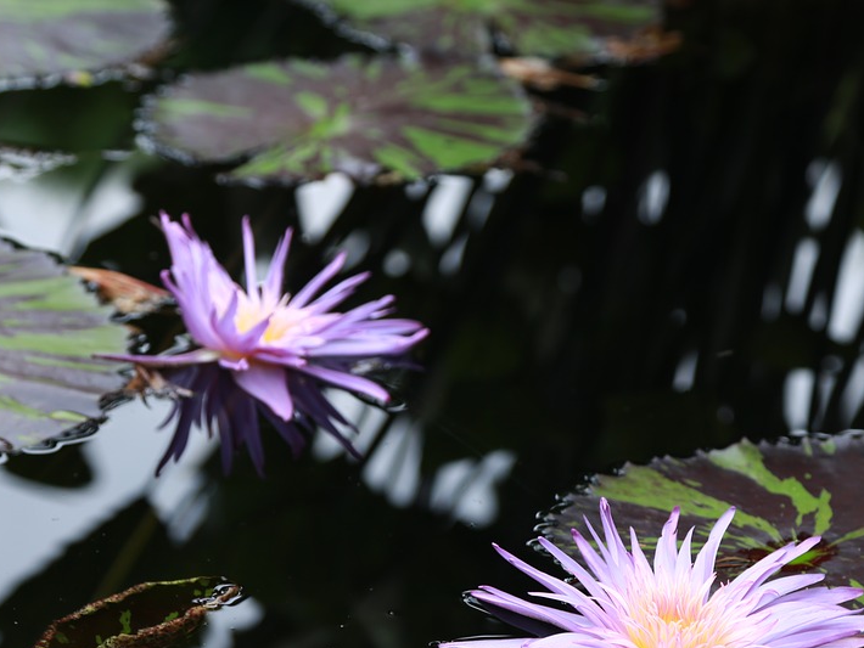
Question: Need depth of point (186, 406) from the camera. Give it in centimetres.
Answer: 91.0 centimeters

Question: Which lies at the greater depth: the yellow flower center located at (678, 632) or point (612, 339)?
Answer: point (612, 339)

Question: Depth-wise, which is further back, point (498, 530) or point (707, 609)?
Answer: point (498, 530)

Question: what's the real distance the yellow flower center located at (678, 632) to point (612, 339)
Give it in centimetres.
Answer: 33.2 centimeters

Question: How far is point (707, 609) away from point (186, 406)? Give it in centimetres.
Answer: 30.5 centimeters

